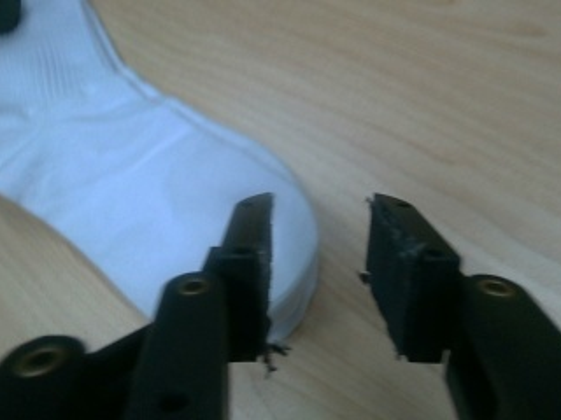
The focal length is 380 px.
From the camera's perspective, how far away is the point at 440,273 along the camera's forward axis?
72mm

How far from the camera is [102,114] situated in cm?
20.6

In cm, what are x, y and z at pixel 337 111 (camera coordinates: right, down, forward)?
(2.9, -5.1, 19.6)

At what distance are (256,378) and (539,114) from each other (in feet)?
0.590

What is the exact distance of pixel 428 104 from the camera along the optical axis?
192 mm

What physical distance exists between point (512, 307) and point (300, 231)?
0.346 ft

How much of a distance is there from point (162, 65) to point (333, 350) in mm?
181

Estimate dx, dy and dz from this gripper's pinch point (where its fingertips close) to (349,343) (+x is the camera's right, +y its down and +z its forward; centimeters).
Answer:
(1.9, 4.6, 4.3)

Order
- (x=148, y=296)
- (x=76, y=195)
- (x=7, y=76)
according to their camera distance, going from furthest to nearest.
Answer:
(x=7, y=76) > (x=76, y=195) > (x=148, y=296)

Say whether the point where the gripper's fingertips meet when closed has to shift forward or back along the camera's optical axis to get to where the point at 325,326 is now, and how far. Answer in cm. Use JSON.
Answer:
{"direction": "forward", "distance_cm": 4.7}

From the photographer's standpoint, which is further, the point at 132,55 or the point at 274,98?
the point at 132,55

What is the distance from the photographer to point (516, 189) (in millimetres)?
171

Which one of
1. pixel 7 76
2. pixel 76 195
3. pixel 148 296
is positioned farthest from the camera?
pixel 7 76

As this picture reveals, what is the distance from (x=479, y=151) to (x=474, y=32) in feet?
0.244

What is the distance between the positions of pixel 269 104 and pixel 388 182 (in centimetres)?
7.6

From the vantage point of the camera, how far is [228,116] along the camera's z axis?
20.3 cm

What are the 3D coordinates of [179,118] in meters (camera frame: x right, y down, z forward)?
(-0.052, -0.048, 0.198)

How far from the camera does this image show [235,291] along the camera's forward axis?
75 mm

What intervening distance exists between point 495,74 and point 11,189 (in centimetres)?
25.6

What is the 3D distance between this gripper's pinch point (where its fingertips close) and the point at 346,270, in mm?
60

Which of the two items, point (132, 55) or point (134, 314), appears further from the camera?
point (132, 55)

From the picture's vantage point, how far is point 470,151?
18.0 cm

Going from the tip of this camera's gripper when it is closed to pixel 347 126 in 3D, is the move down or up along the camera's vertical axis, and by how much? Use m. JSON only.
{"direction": "up", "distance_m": 0.051}

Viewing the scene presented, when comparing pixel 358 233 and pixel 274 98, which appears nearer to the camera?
pixel 358 233

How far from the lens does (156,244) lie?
175 millimetres

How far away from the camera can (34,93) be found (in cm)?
21.9

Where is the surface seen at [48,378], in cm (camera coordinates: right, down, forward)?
(-3.3, 2.4, 5.3)
